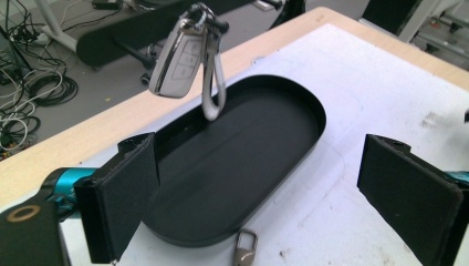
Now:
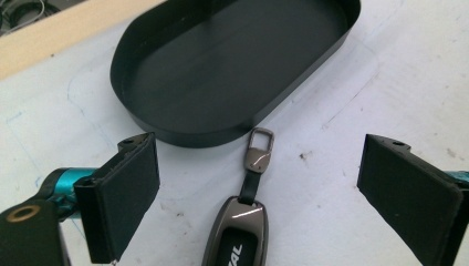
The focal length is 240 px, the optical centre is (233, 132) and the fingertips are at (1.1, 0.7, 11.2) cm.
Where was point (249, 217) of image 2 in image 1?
out of view
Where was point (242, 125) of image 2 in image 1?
[231, 230]
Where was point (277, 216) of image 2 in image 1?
out of view
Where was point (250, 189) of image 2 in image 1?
out of view
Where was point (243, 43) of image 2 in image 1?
[234, 149]
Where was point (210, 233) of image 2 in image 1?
out of view
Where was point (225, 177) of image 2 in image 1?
out of view
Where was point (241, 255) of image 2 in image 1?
out of view
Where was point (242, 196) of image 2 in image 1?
out of view
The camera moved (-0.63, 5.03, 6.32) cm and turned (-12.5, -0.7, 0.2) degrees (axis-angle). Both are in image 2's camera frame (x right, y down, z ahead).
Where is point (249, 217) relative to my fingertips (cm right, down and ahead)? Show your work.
In image 1: out of view, so can't triangulate
Depth ≈ 16.9 cm
Right of the camera = (x - centre x) × depth / focal length = (249 - 233) × 16.9 / 240 = 1.1 cm
Down from the camera = (y - centre y) × depth / focal length = (217 - 132) × 16.9 / 240 = 6.0 cm
From the fingertips = (right, down, depth) - fingertips = (1.1, 6.0, 16.9) - (1.1, 0.7, 11.2) = (0.0, 5.3, 5.7) cm
Would the fingertips close on that exact spot? no
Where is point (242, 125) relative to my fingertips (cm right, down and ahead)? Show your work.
In image 1: (231, 230)
Lens distortion: small
Corrected for the turn = (231, 230) rotated by (12.5, 0.7, -0.2) degrees = (234, 173)
Parallax in y = 173 - 125 = 48 px
Pixels from centre = 173 - 132 = 41 px
Depth = (focal length × move down - pixels from centre × move ahead) / parallax = (240 × 5.03 - 41 × 6.32) / 48 = (1207.2 - 259.12) / 48 = 948.08 / 48 = 19.8 cm
Right of the camera = (x - centre x) × depth / focal length = (242 - 233) × 19.8 / 240 = 0.7 cm
Down from the camera = (y - centre y) × depth / focal length = (125 - 132) × 19.8 / 240 = -0.6 cm
From the fingertips = (right, down, depth) - fingertips = (0.7, -0.6, 19.8) - (1.1, 0.7, 11.2) = (-0.4, -1.3, 8.6) cm
Would the fingertips close on that exact spot? no
